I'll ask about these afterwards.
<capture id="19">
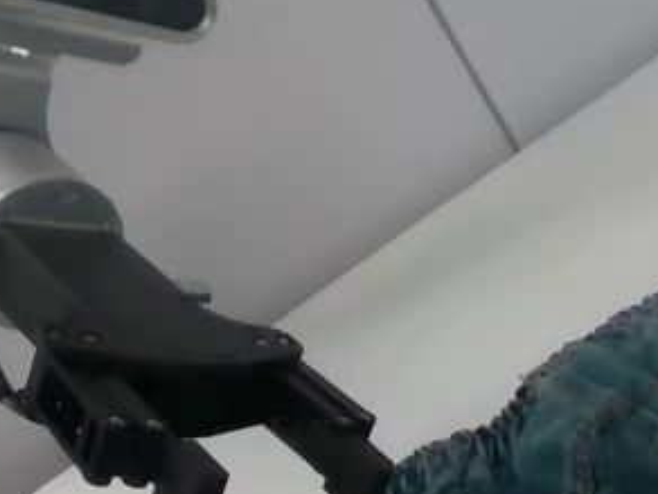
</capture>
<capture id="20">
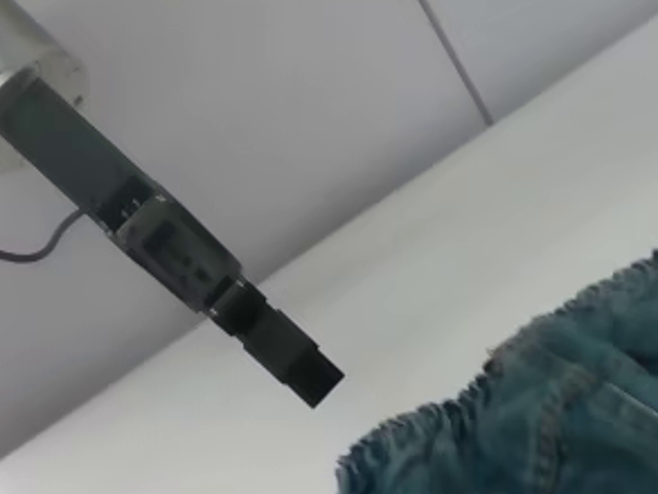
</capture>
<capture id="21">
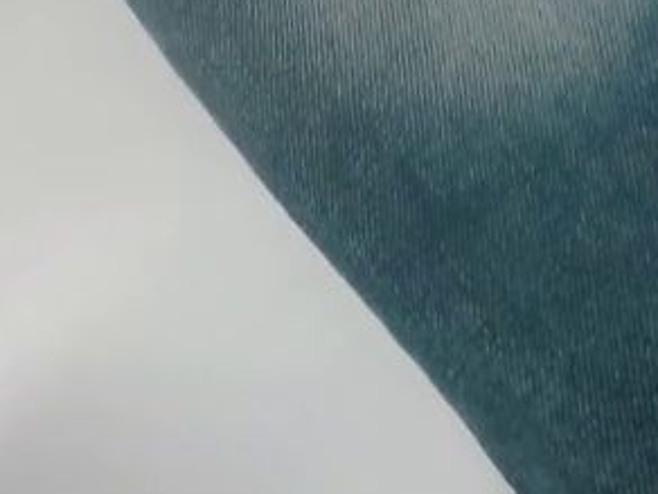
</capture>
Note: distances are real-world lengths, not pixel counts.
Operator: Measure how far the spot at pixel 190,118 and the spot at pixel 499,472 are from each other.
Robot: around 9.6 cm
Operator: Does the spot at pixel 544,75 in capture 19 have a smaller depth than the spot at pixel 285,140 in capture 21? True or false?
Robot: false
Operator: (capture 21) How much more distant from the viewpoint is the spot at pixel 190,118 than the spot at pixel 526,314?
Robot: around 4.9 cm
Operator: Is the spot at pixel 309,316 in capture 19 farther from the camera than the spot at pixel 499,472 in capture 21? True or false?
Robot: true
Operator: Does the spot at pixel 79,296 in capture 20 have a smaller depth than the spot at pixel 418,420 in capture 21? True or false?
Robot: false
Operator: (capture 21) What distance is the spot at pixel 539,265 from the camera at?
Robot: around 22.0 cm
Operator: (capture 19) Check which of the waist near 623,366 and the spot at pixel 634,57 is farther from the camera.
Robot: the spot at pixel 634,57
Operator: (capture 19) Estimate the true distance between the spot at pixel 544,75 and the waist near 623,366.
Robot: around 38.7 cm
